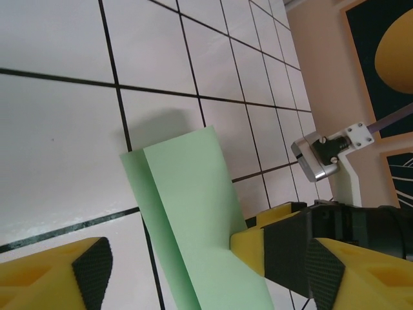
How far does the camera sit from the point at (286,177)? 40.9 centimetres, roughly.
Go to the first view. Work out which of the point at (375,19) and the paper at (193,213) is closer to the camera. That's the paper at (193,213).
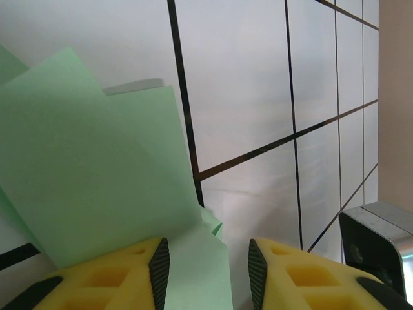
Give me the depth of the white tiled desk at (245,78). About 13.7 centimetres.
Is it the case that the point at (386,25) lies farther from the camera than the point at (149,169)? Yes.
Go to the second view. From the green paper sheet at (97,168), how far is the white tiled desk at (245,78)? That's roughly 9.3 centimetres.
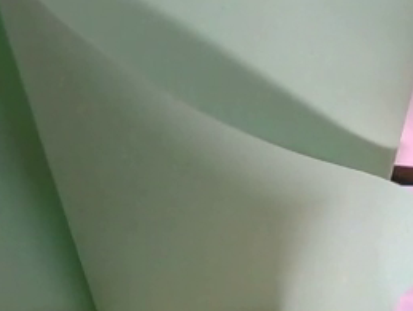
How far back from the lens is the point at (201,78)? 7.8 centimetres, roughly.
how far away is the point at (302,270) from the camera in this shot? The camera is 9.9 centimetres from the point at (302,270).
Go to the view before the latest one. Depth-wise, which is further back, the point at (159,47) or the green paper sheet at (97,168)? The point at (159,47), it's more distant.
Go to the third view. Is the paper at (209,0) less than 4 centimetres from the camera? No.
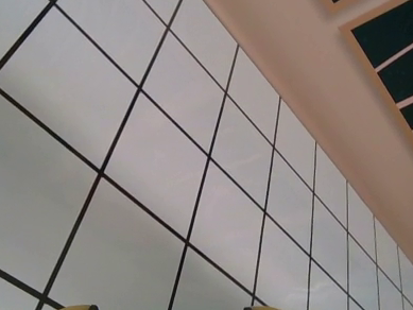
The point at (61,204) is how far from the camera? The camera is 27.0 centimetres from the point at (61,204).
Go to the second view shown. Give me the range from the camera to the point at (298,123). It's 18.7 centimetres away.
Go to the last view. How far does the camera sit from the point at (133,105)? 35.8 centimetres, roughly.
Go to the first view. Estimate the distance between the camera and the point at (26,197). Its depth is about 14.5 centimetres.
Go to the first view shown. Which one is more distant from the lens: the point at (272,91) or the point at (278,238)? The point at (272,91) is the farther one.
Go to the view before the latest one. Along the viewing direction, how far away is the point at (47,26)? That's 6.2 centimetres.
